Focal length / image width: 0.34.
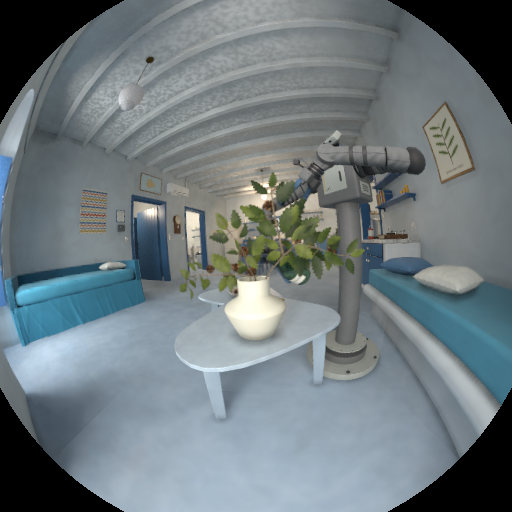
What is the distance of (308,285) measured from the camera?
3070mm

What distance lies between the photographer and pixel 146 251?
172.92 inches

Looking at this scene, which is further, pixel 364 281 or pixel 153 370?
pixel 364 281

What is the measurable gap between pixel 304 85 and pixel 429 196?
7.198 feet

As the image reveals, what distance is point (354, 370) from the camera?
0.761 metres

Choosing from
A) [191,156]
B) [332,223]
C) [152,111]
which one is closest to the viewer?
[152,111]

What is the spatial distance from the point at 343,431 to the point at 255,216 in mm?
1016

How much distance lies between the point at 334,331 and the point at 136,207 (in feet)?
22.874

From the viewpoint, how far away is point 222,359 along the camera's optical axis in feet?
1.593

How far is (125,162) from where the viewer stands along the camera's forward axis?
2.710m

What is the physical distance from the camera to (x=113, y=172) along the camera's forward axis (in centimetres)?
246.2

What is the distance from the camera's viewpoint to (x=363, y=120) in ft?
6.559

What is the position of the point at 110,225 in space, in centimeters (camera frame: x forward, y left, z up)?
(256.8, 290.5, 60.9)

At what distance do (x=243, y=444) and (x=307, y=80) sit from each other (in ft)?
11.420

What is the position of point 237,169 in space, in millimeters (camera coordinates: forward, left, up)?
(4579, 536, 2506)

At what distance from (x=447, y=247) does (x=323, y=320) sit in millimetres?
1568

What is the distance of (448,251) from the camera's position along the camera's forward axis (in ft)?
2.949

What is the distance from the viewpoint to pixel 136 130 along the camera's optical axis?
79.99 inches

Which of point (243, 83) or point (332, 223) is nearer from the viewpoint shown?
point (243, 83)

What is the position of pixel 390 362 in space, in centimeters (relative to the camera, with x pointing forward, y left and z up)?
(75.3, -89.9, -71.2)

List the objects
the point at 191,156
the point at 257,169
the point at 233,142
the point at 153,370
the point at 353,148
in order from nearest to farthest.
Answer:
the point at 353,148, the point at 153,370, the point at 233,142, the point at 191,156, the point at 257,169

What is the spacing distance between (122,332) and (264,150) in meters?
4.424

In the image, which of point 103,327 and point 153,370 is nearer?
point 153,370
